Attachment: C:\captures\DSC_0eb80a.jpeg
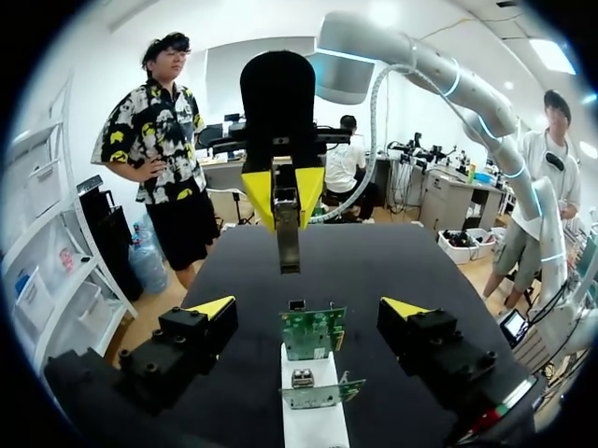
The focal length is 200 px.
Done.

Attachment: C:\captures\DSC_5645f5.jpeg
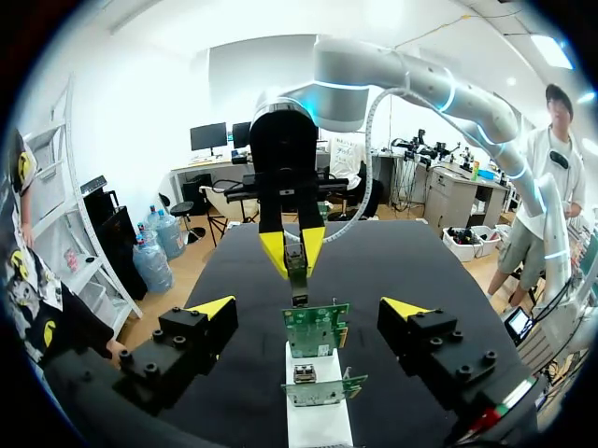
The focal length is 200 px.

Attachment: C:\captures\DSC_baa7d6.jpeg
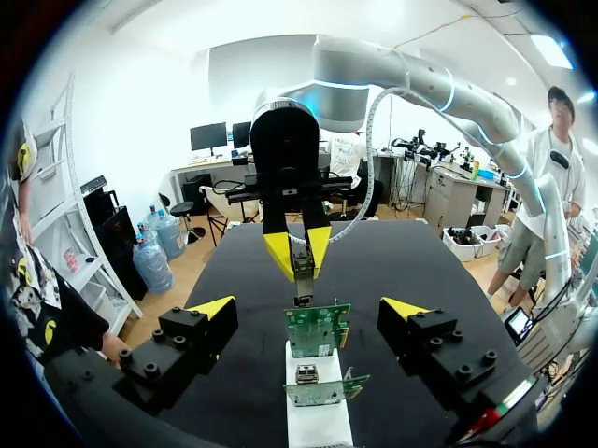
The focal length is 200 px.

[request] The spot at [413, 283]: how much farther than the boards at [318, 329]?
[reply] about 0.19 m
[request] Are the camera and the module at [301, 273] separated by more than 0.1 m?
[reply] yes
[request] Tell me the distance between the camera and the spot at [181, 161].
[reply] about 2.30 m
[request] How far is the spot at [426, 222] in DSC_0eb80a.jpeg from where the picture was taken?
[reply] about 1.83 m
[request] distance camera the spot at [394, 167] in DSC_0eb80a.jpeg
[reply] about 2.26 m
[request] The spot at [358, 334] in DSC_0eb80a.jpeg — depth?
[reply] about 0.29 m
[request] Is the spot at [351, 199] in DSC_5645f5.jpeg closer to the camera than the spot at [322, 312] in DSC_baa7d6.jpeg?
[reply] no
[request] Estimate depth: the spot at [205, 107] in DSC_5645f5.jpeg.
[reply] about 2.26 m
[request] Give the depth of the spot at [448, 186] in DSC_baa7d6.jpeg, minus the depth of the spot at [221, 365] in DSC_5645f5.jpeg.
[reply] 1.24 m
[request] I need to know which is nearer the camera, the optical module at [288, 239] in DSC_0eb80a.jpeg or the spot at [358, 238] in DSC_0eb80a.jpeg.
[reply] the optical module at [288, 239] in DSC_0eb80a.jpeg
